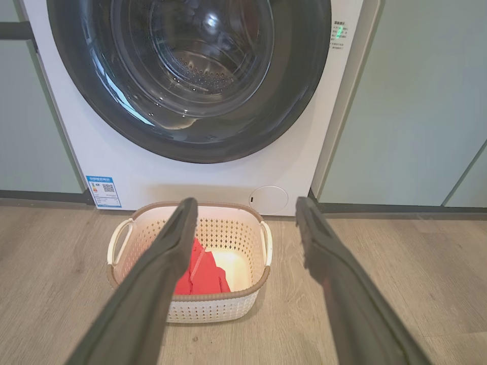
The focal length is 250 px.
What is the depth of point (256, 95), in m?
0.508
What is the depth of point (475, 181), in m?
0.725
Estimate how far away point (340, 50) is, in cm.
47.7
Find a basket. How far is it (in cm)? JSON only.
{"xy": [232, 233], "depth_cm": 63.1}
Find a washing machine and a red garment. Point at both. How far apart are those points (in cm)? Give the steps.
Washing machine: at (193, 81), depth ≈ 52.3 cm
Red garment: at (202, 280), depth ≈ 48.3 cm
Offset in the image plane ≈ 40.0 cm
Depth offset = 52.3 - 48.3 = 4.0 cm
Distance = √(offset in the image plane² + depth offset²) = √(40.0² + 4.0²) = 40.2 cm
